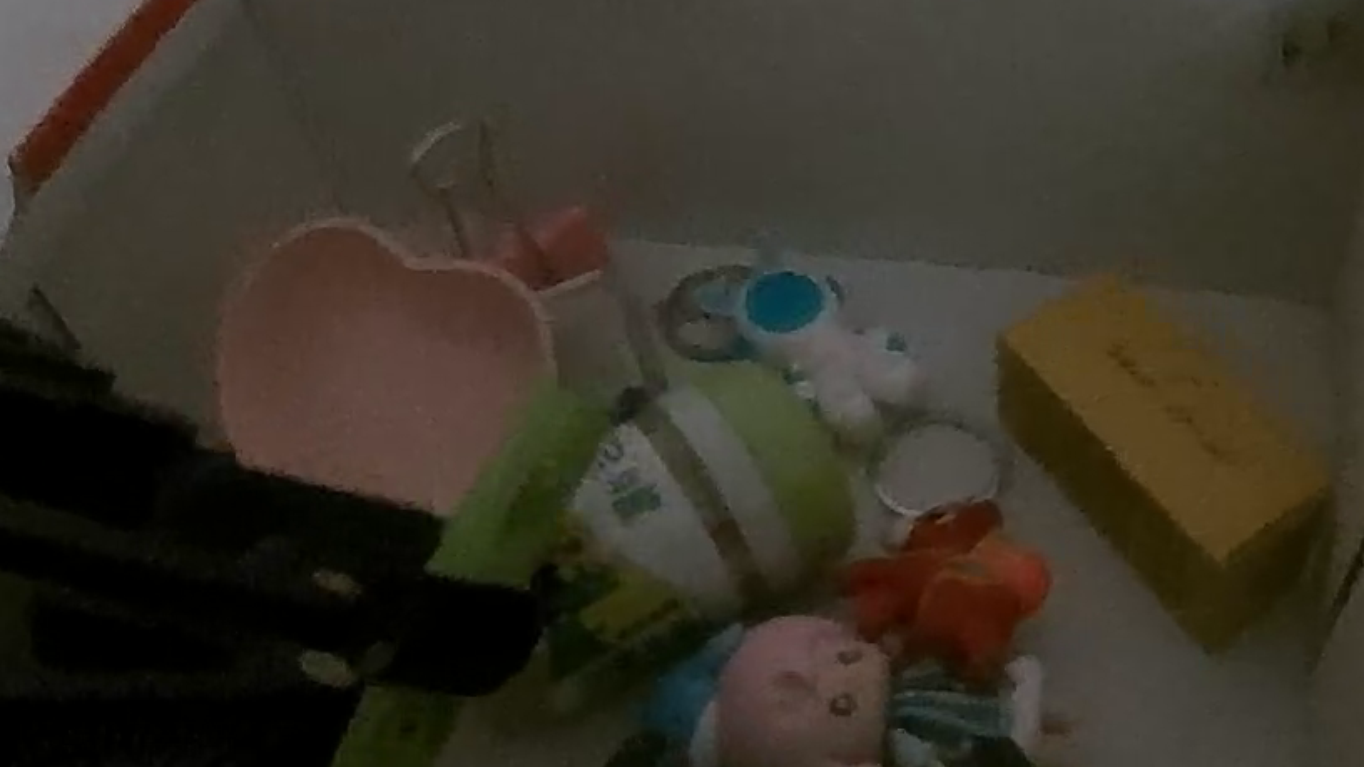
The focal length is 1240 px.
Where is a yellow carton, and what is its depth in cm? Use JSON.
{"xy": [1162, 455], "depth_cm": 21.3}
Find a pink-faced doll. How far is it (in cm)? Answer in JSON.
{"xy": [811, 706], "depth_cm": 18.9}
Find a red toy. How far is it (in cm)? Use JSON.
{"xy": [953, 589], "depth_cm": 20.1}
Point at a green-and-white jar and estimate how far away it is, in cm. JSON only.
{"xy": [719, 488], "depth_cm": 20.7}
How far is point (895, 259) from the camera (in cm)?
29.9
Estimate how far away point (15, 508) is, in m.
0.089
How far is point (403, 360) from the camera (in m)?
0.215
